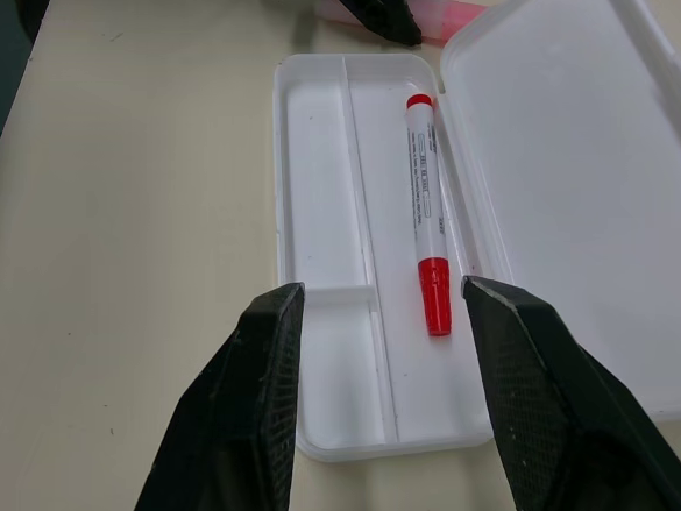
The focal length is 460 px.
Which one is deeper in the image, pixel (510, 260) or pixel (276, 106)? Answer: pixel (276, 106)
Give the 3D distance separating pixel (276, 106) and pixel (494, 309). In cm, please. Digits only. Answer: 18.4
What's the range from the camera to pixel (240, 1) in cm? Digits only. Answer: 27.3
How much distance separates the camera from pixel (118, 341) in cm? Digits only. Answer: 19.1
